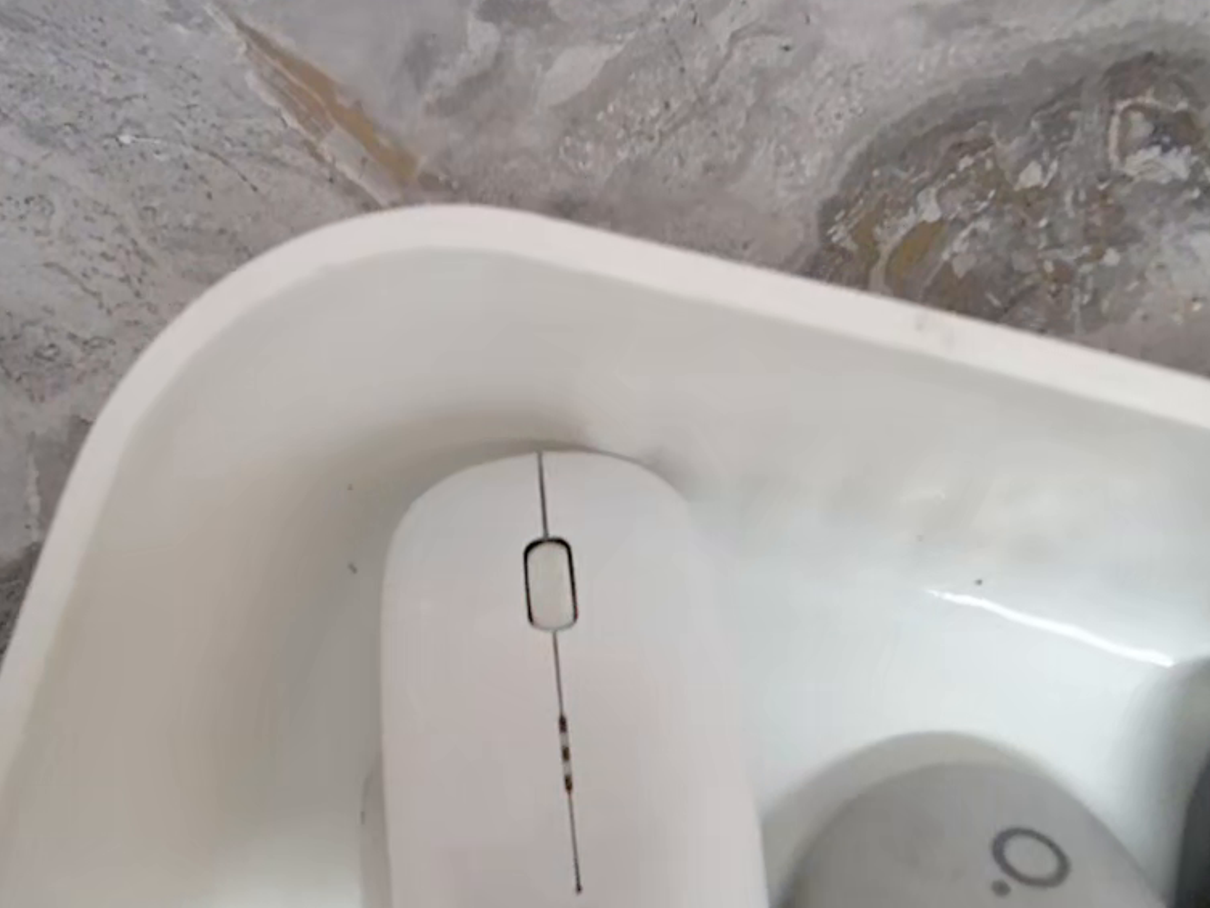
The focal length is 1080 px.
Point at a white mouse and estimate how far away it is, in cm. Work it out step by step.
Position in the image: (569, 797)
Edge pixels: (386, 823), (755, 808)
Size in pixels = √((755 − 386)² + (823 − 808)²) = 369 px
Physical size ≈ 5.4 cm
Depth = focal length × physical size ÷ size in pixels = 1080 × 5.4 ÷ 369 = 15.8 cm
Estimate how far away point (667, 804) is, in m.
0.155
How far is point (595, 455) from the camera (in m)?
0.175
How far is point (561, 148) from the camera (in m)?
0.204
